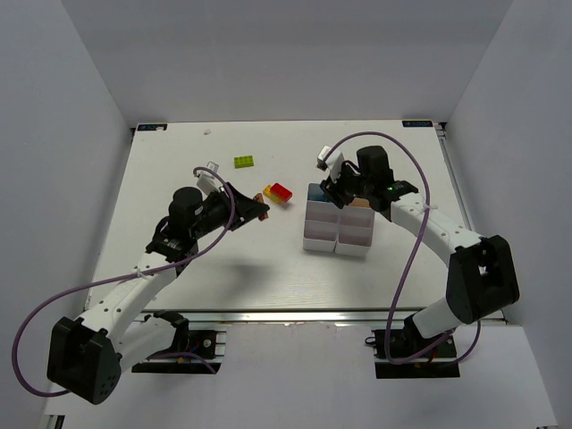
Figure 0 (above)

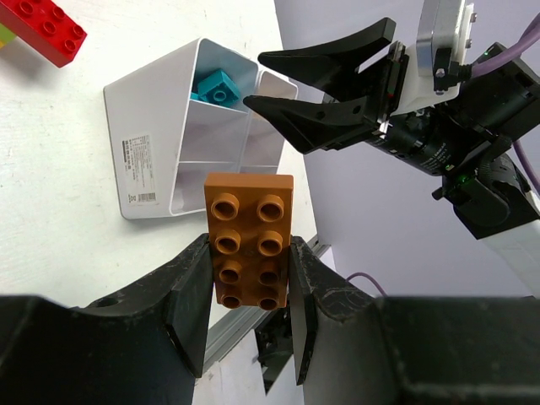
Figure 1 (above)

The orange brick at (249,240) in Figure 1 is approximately 1.2 inches in width.
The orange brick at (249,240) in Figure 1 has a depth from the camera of 5.0 inches.
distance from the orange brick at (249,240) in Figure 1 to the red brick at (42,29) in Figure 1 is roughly 9.2 inches
